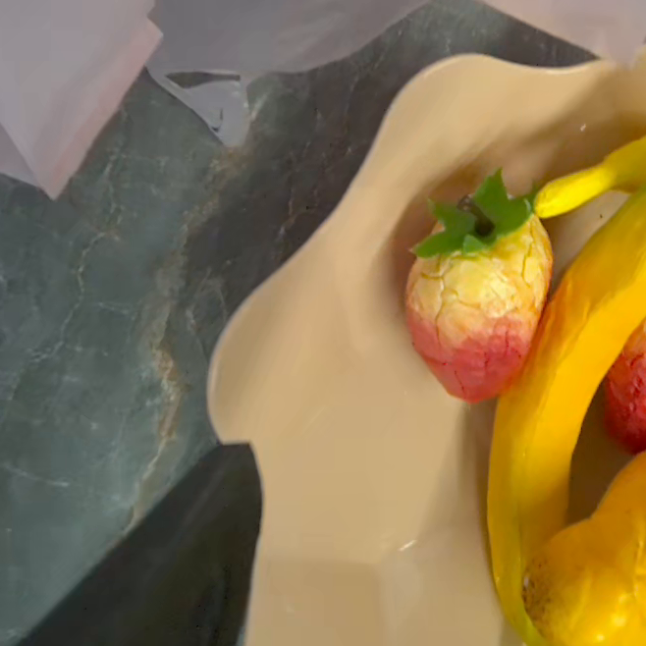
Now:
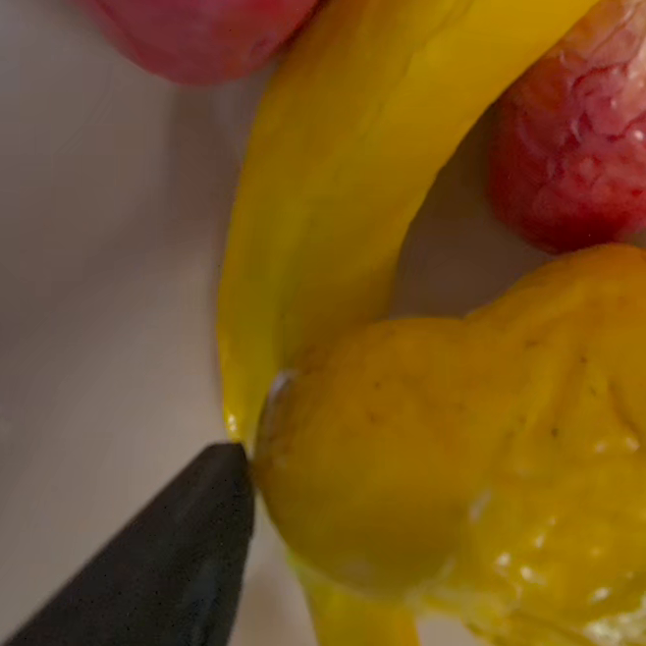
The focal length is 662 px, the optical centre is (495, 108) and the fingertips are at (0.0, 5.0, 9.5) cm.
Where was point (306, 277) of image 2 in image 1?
[527, 497]
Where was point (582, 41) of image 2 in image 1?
[630, 345]
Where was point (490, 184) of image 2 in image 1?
[606, 421]
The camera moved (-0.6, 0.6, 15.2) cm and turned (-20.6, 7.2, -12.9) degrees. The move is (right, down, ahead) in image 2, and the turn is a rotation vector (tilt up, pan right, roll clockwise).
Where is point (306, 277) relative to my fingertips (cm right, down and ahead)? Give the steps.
Same point in image 1: (527, 497)
Lens distortion: small, but non-square pixels can throw off triangulation
Depth by eye ≈ 10.5 cm
Right of the camera ≈ -3.0 cm
Down from the camera ≈ 2.5 cm
From the fingertips = (right, down, depth) − fingertips = (-3.0, 2.5, 10.5) − (0.0, 5.0, 9.5) = (-3.0, -2.5, 1.0) cm
Would the fingertips close on that exact spot? no
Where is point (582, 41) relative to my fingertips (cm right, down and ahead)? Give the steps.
Same point in image 1: (630, 345)
Lens distortion: small, but non-square pixels can throw off triangulation
Depth by eye ≈ 10.4 cm
Right of the camera = (x − centre x) × depth ÷ focal length = (582 − 495) × 10.4 ÷ 662 = 1.4 cm
Down from the camera = (y − centre y) × depth ÷ focal length = (41 − 108) × 10.4 ÷ 662 = -1.1 cm
From the fingertips = (right, down, depth) − fingertips = (1.4, -1.1, 10.4) − (0.0, 5.0, 9.5) = (1.4, -6.1, 0.9) cm
Would the fingertips close on that exact spot? no
